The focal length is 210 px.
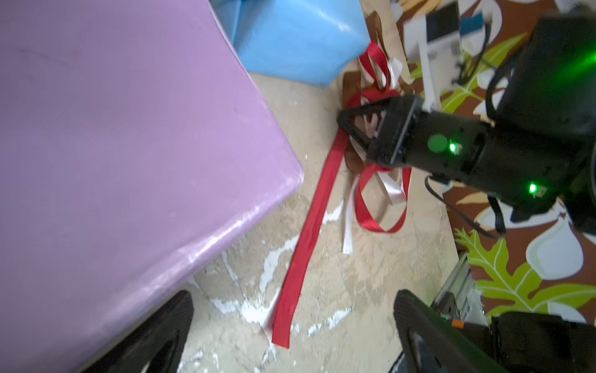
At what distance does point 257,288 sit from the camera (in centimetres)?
16.5

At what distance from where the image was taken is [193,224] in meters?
0.075

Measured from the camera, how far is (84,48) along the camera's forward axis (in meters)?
0.070

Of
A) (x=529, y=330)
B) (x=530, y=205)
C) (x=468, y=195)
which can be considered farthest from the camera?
(x=468, y=195)

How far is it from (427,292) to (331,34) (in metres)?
0.403

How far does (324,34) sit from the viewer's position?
178mm

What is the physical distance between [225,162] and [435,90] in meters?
0.217

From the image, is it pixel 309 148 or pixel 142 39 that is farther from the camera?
pixel 309 148

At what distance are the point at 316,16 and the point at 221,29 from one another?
95 millimetres

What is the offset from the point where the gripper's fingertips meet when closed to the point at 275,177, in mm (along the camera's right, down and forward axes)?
(-10, -54, 6)

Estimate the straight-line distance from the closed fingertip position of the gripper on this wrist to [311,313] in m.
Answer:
0.118

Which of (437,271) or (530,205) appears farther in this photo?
(437,271)

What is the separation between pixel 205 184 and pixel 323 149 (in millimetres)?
190

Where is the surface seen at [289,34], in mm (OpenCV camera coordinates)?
(-5, -111, 165)

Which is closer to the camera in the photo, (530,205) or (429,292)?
(530,205)

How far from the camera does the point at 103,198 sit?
0.209ft

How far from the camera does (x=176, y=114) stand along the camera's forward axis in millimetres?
81

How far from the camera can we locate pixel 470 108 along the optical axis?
53.3 centimetres

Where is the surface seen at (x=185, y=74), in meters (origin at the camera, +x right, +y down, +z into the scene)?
(-0.046, -0.043, 0.086)

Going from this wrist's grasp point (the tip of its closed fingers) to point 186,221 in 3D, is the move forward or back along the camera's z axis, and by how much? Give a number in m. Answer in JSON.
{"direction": "back", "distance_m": 0.021}

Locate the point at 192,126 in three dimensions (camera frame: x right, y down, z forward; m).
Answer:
(-0.041, -0.022, 0.083)

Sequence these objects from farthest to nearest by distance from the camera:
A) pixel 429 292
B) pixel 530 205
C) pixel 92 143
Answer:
1. pixel 429 292
2. pixel 530 205
3. pixel 92 143

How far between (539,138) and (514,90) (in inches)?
1.60

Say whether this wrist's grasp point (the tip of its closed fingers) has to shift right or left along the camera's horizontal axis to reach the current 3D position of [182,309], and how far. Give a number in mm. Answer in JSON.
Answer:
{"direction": "left", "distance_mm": 48}

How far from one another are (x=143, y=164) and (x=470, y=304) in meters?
0.657

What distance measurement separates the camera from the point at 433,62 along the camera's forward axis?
19.7 cm

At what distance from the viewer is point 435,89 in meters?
0.205
